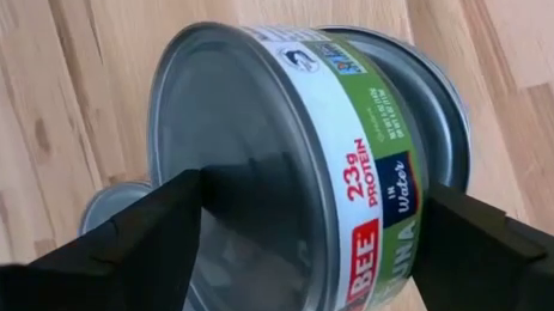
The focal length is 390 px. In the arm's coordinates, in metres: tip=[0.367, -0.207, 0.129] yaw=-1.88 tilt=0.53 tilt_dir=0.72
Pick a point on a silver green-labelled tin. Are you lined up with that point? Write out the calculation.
Silver green-labelled tin: pixel (282, 178)
Going straight down, the gripper lands at: (302, 185)
Offset right in the picture ≈ 0.006 m, after correcting for the viewing angle (in raw pixels, the point is left of the landing spot)
Offset up in the picture ≈ 0.008 m
Picture right, in the arm's axes = (cos(yaw), sin(yaw)) = (cos(-1.88), sin(-1.88)) = (-0.304, -0.953)
Picture up, in the arm's axes = (-sin(yaw), cos(yaw)) = (0.953, -0.304)
Move = offset right * picture right + offset up * picture up = 0.006 * (-0.304, -0.953) + 0.008 * (0.953, -0.304) = (0.006, -0.008) m
Goal = tip + move = (0.367, -0.207) + (0.006, -0.008) = (0.373, -0.215) m
Distance to move = sqrt(0.006^2 + (-0.008)^2) = 0.010 m
Lined up (within 0.02 m)? 0.010 < 0.02, so yes
